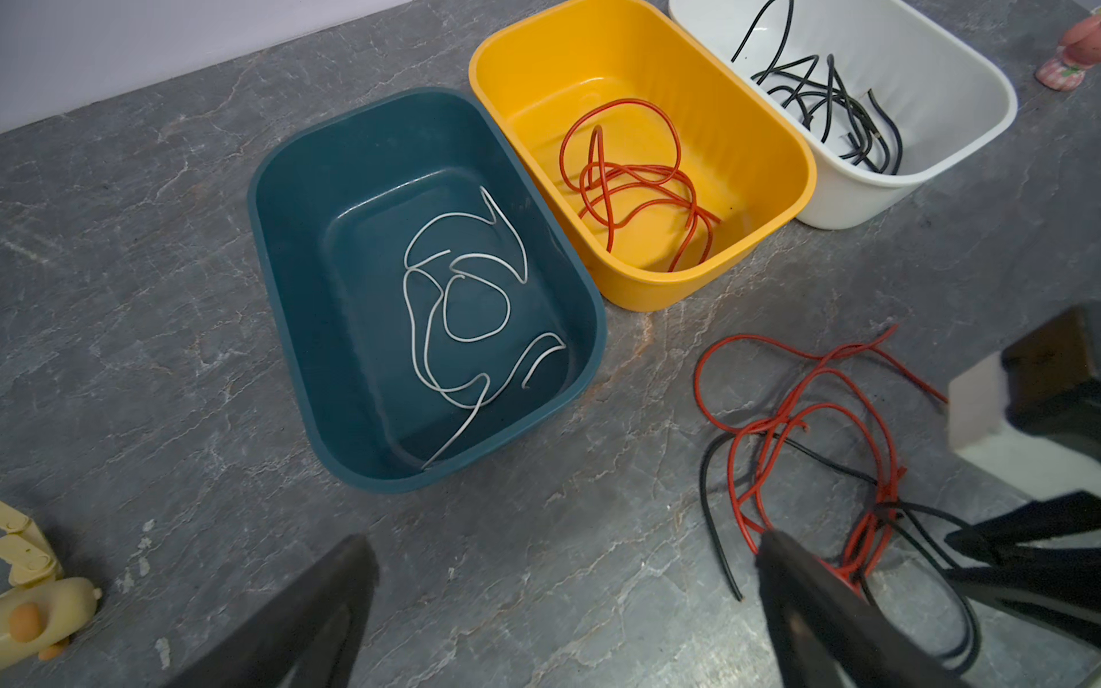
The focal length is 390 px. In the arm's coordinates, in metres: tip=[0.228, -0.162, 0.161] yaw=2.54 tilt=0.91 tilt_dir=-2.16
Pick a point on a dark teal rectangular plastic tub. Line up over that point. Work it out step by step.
Dark teal rectangular plastic tub: at (395, 163)
Spot straight below the gripper: (556, 546)
Gap right in the image: about -0.127 m
Gap up in the image: about 0.256 m
Image right, in the arm's axes = (cos(yaw), sin(yaw)) = (cos(2.54), sin(2.54)) = (-0.824, 0.566)
Image up, in the arm's axes = (-sin(yaw), cos(yaw)) = (-0.566, -0.824)
Move = gap right * image right + gap up * image up = -0.127 * (-0.824, 0.566) + 0.256 * (-0.566, -0.824) = (-0.040, -0.283) m
Target = tip + move = (0.228, -0.162) + (-0.040, -0.283) = (0.188, -0.445) m
Distance to move = sqrt((-0.040)^2 + (-0.283)^2) = 0.286 m
Lined up before moving (within 0.02 m)? 0.286 >= 0.02, so no
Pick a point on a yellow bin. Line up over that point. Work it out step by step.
Yellow bin: at (590, 53)
Spot straight below the gripper: (556, 546)
Gap right in the image: about 0.032 m
Gap up in the image: about 0.370 m
Image right, in the arm's axes = (cos(yaw), sin(yaw)) = (cos(2.54), sin(2.54)) = (-0.824, 0.566)
Image up, in the arm's axes = (-sin(yaw), cos(yaw)) = (-0.566, -0.824)
Move = gap right * image right + gap up * image up = 0.032 * (-0.824, 0.566) + 0.370 * (-0.566, -0.824) = (-0.236, -0.287) m
Target = tip + move = (0.228, -0.162) + (-0.236, -0.287) = (-0.008, -0.449) m
Distance to move = sqrt((-0.236)^2 + (-0.287)^2) = 0.372 m
Lined up before moving (within 0.02 m)? 0.372 >= 0.02, so no
